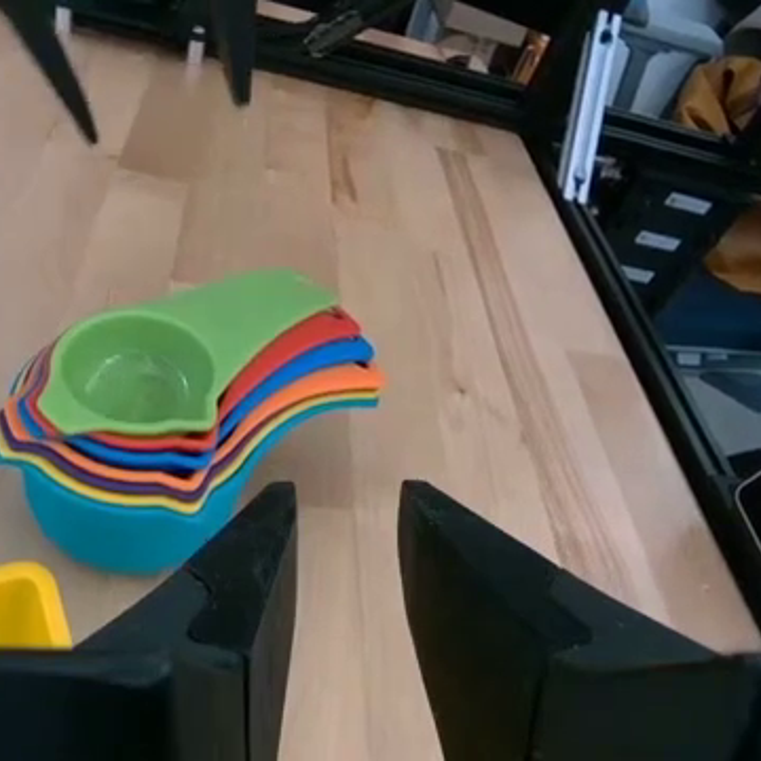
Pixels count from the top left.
- Check whether the small green plastic measuring cup sits less than 30cm away from the jaw tips. True or false?
= true
